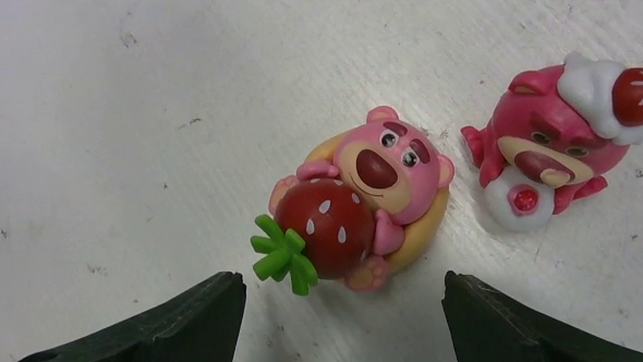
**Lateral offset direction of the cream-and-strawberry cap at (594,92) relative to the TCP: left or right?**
Right, I think.

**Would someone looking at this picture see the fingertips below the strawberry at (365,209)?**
Yes.

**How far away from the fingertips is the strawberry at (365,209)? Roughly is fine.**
Approximately 3 cm.

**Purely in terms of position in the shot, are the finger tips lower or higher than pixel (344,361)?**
The finger tips are higher in the shot.

